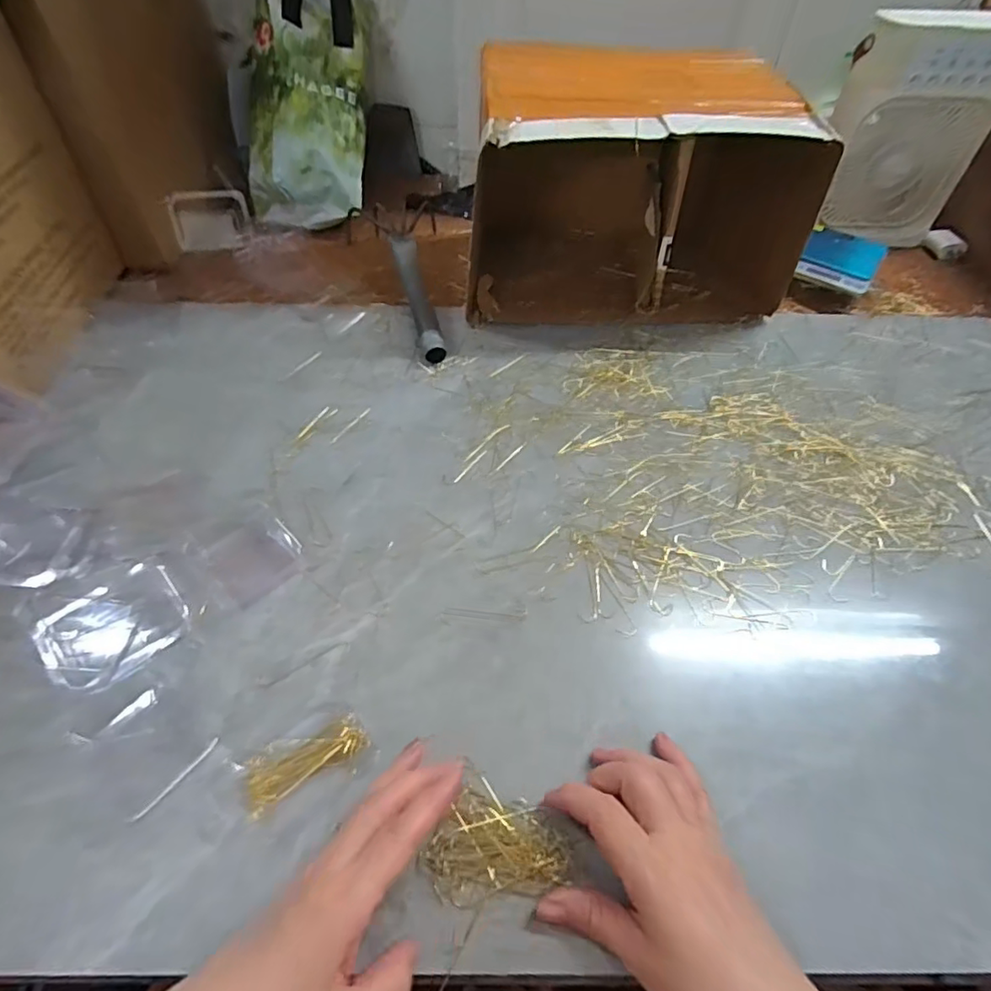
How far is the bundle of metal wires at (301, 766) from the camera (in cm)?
34.5
